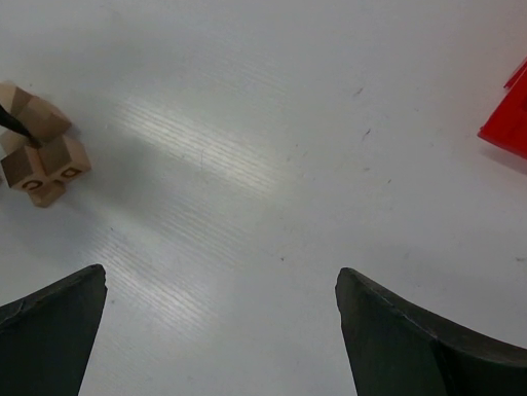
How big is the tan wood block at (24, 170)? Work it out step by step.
Actual size ≈ 3.9 cm
Edge pixels: (14, 151), (34, 190)
Apparent size = √((34 - 14)² + (190 - 151)²) = 44 px
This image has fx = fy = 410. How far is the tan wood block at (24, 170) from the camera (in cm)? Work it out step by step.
Depth = focal length × actual size / apparent size = 410 × 3.9 / 44 = 36.3 cm
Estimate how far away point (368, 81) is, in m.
0.331
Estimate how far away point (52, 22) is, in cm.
42.3
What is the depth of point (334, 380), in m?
0.315
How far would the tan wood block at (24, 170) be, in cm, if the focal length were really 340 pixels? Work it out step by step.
Depth = focal length × actual size / apparent size = 340 × 3.9 / 44 = 30.1 cm
